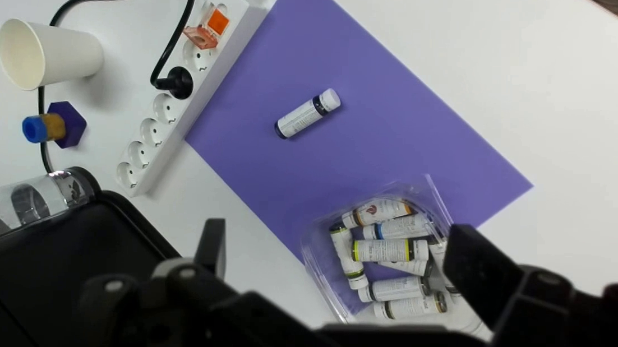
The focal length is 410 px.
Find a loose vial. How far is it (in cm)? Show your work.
Pixel: (305, 116)
Endpoints: (277, 133), (338, 95)
Apparent span = √((338 − 277)² + (133 − 95)²) = 72 px
Physical span ≈ 8.0 cm
Distance = focal length × physical span ÷ apparent span = 410 × 8.0 ÷ 72 = 45.6 cm
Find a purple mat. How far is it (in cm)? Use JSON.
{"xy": [382, 137], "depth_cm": 45.0}
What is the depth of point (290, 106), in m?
0.489
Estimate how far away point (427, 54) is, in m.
0.407
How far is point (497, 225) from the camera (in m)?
0.425
